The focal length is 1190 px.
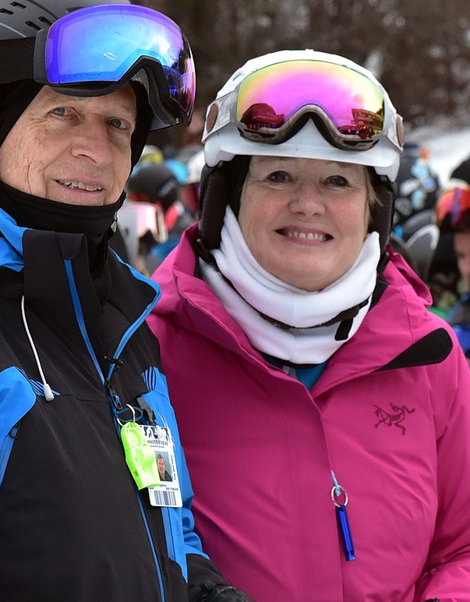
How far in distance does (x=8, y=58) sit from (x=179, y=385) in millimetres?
765

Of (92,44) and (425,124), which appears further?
(425,124)

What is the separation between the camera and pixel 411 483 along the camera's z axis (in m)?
2.40

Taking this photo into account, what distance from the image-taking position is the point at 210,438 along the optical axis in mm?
2345

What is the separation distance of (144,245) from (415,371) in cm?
393

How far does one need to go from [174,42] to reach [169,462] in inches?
29.1

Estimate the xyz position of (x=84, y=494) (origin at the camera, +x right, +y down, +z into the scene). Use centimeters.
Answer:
(-22, 29, 175)

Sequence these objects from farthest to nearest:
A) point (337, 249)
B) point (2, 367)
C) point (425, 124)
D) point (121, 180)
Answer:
point (425, 124)
point (337, 249)
point (121, 180)
point (2, 367)

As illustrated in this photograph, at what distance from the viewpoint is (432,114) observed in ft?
94.9

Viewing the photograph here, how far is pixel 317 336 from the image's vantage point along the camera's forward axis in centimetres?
240

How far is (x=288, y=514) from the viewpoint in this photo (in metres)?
2.28

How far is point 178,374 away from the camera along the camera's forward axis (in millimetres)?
2410

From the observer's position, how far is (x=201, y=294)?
7.97 feet

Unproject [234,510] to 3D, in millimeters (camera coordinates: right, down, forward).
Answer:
(-1, 407, 2294)

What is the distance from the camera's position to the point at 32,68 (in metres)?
1.95

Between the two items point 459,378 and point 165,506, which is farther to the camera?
point 459,378

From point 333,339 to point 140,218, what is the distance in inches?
143

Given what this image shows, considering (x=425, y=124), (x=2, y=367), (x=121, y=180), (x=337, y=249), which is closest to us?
(x=2, y=367)

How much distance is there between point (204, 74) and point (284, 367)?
26917 millimetres

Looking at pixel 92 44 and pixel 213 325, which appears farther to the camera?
pixel 213 325

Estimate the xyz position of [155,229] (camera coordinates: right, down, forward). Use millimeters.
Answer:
(-411, -369, 6121)

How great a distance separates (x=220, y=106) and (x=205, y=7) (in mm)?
27067

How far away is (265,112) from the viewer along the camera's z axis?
246 centimetres
